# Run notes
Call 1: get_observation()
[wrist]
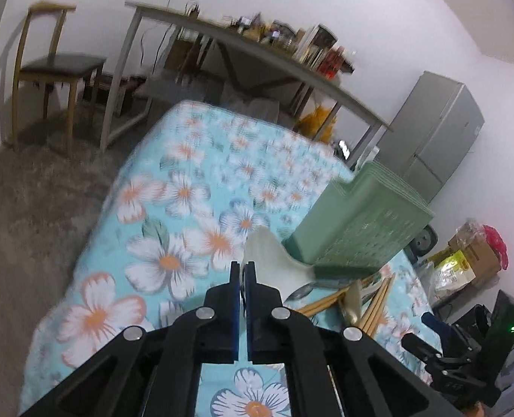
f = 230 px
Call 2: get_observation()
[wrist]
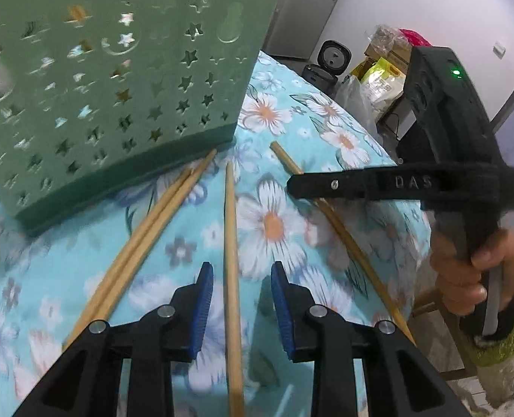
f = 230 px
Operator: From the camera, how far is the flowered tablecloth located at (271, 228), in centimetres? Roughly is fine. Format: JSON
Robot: {"answer_cm": 15}
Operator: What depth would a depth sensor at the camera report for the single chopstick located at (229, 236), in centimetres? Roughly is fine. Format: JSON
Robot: {"answer_cm": 14}
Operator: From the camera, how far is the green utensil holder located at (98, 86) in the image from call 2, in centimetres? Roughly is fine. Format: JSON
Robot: {"answer_cm": 8}
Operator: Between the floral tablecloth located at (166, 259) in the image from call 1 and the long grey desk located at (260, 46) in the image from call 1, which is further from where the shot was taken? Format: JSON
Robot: {"answer": "long grey desk"}
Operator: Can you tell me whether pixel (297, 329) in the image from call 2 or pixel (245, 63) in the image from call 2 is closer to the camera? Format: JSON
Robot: {"answer": "pixel (297, 329) in the image from call 2"}
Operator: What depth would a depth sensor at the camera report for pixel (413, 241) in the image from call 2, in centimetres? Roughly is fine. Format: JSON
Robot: {"answer_cm": 21}
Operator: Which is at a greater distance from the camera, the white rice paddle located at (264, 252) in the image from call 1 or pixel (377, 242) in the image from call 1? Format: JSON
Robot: {"answer": "pixel (377, 242) in the image from call 1"}
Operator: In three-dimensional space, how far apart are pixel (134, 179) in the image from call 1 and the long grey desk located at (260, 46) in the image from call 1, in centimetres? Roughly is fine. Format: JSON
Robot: {"answer_cm": 72}
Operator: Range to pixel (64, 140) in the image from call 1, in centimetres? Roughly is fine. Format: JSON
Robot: {"answer_cm": 83}
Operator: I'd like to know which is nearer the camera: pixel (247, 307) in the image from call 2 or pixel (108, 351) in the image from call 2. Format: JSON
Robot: {"answer": "pixel (108, 351) in the image from call 2"}
